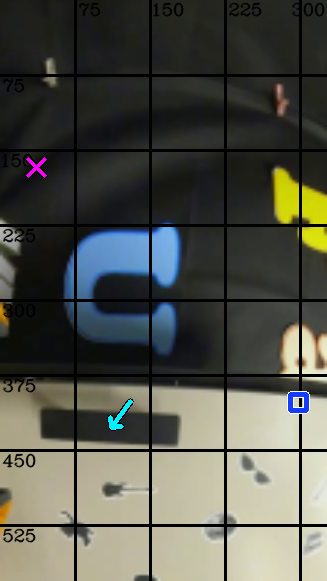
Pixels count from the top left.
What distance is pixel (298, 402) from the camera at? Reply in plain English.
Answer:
About 345 millimeters from the camera.
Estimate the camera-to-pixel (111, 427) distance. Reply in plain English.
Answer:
It's about 314 millimeters away.
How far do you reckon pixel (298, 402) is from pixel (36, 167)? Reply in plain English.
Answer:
Just about 888 millimeters.
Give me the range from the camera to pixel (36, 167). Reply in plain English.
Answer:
791 millimeters.
